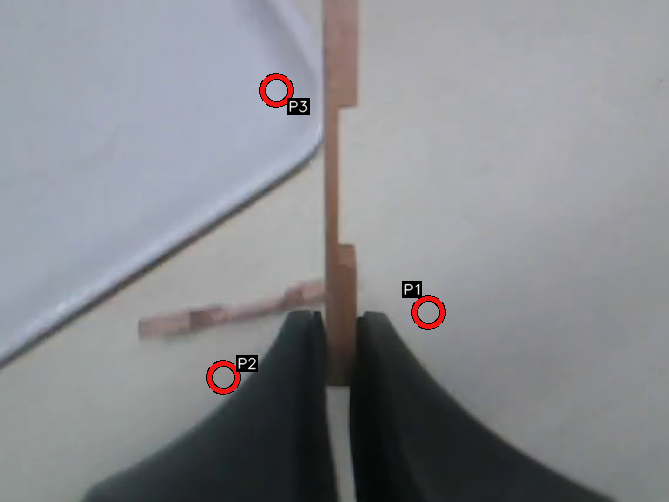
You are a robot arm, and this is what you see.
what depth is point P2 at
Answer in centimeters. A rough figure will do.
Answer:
22
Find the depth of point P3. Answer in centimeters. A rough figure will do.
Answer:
23
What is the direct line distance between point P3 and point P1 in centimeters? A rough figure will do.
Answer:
11
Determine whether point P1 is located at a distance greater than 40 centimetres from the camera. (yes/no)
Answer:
No.
